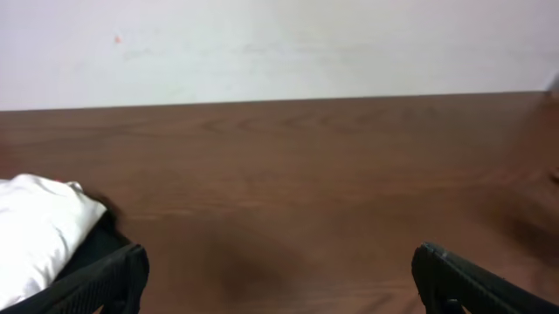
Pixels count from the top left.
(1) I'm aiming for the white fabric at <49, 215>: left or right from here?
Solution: I'm going with left.
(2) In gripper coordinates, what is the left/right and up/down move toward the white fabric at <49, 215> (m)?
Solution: Shift 0.290 meters to the left and 0.147 meters down.
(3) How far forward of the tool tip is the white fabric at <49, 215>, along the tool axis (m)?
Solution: About 0.212 meters along the axis.
